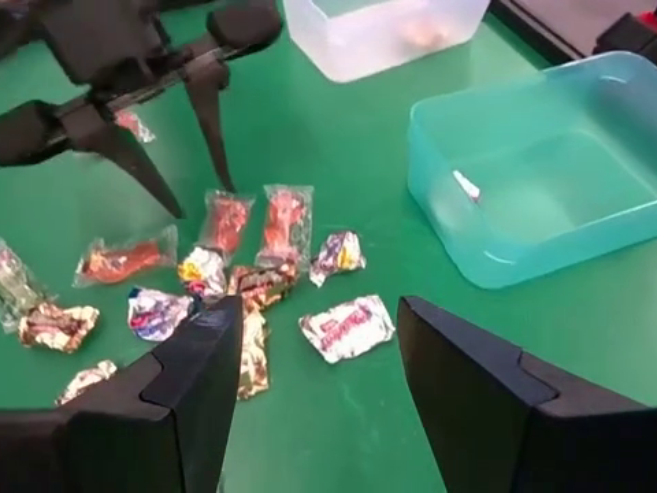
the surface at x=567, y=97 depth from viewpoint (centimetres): 35.5
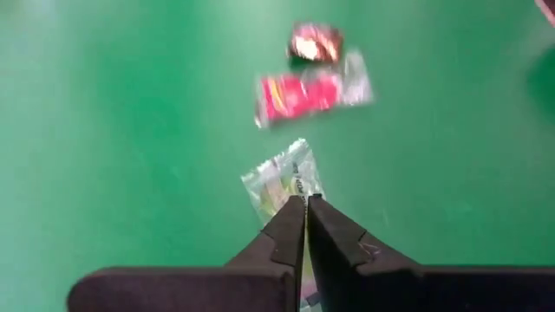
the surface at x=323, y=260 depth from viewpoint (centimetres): 8.0
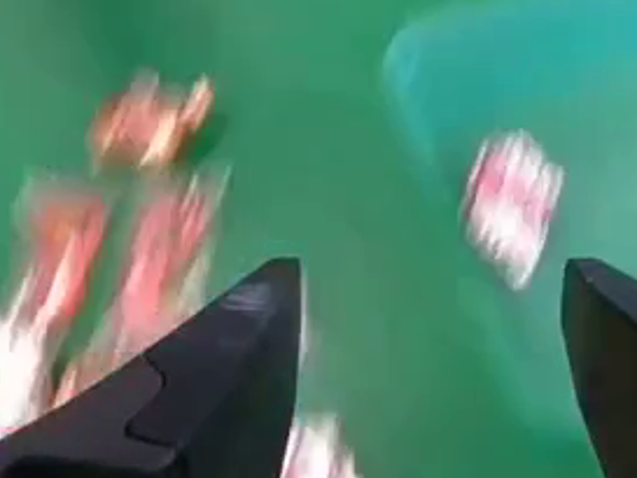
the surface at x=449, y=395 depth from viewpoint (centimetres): 25.5
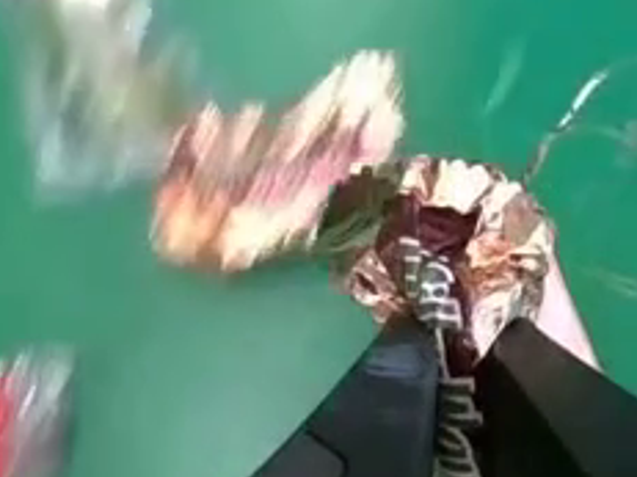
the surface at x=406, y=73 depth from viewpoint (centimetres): 18.4
